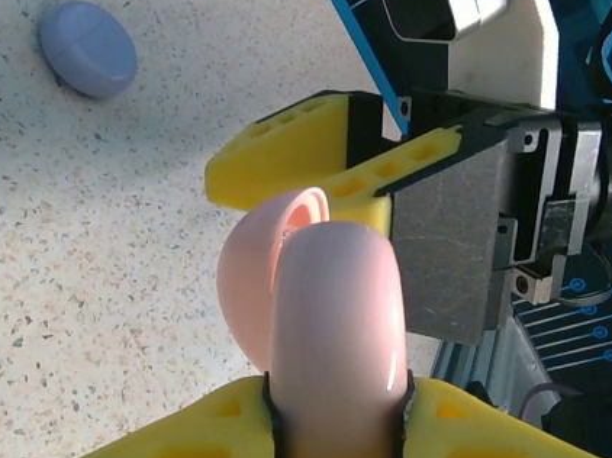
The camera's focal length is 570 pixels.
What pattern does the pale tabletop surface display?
Small scattered speckles
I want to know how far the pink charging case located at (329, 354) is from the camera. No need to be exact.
8 cm
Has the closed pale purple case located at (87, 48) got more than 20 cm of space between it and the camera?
yes
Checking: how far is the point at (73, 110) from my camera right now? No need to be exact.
28 cm
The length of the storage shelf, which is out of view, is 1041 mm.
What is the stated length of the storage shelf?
The stated length of the storage shelf is 1041 mm.
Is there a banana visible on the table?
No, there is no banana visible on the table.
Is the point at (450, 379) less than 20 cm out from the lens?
no
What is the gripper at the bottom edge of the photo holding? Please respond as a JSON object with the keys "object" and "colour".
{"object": "rounded case", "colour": "pink"}
